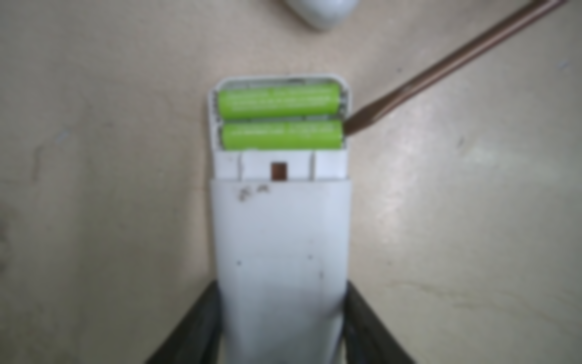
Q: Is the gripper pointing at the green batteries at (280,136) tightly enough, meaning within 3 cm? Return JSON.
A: {"result": false}
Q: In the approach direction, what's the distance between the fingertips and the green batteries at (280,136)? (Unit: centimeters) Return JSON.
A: {"result_cm": 0.9}
